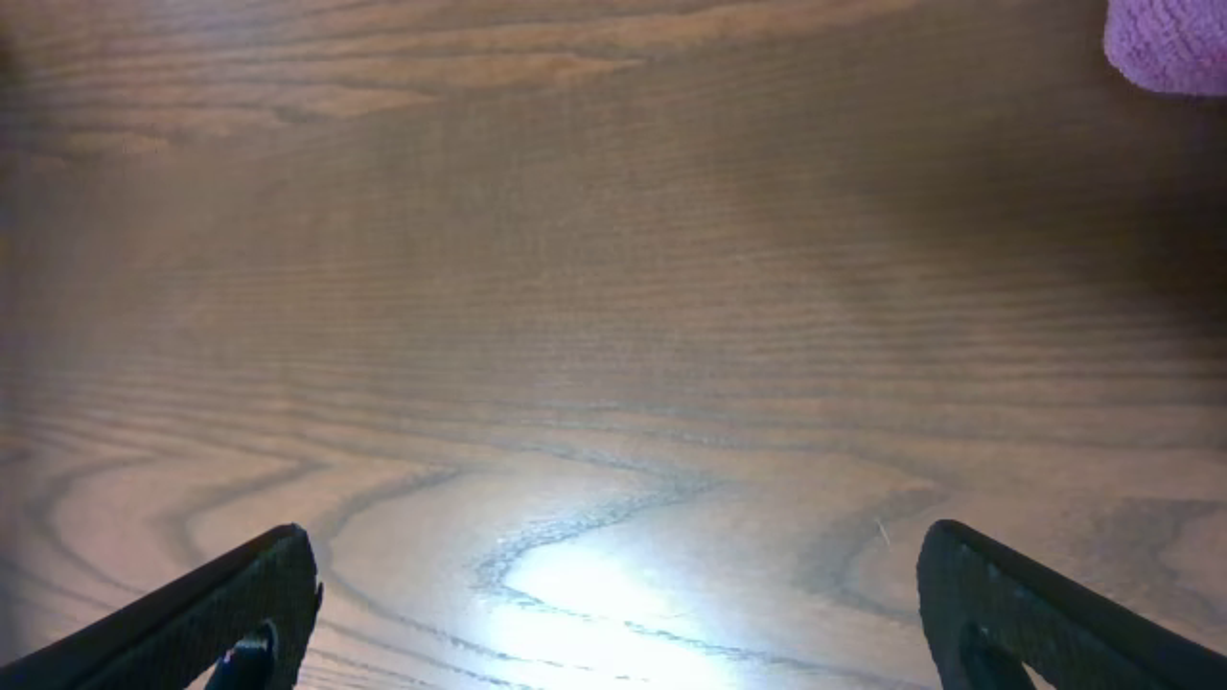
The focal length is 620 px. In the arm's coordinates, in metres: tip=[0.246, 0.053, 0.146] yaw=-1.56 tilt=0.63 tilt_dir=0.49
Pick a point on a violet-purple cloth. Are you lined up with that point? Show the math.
Violet-purple cloth: pixel (1164, 37)
Where the gripper would land, going straight down: (736, 477)
Offset right in the image: about 0.139 m
Offset up in the image: about 0.143 m
Image right, in the arm's axes = (cos(yaw), sin(yaw)) = (cos(-1.56), sin(-1.56)) = (0.011, -1.000)
Image up, in the arm's axes = (-sin(yaw), cos(yaw)) = (1.000, 0.011)
Move = offset right * image right + offset up * image up = 0.139 * (0.011, -1.000) + 0.143 * (1.000, 0.011) = (0.145, -0.137) m
New position = tip + move = (0.246, 0.053) + (0.145, -0.137) = (0.391, -0.084) m
Distance to move = sqrt(0.145^2 + (-0.137)^2) = 0.199 m
Lined up (within 0.02 m)? 0.199 >= 0.02, so no
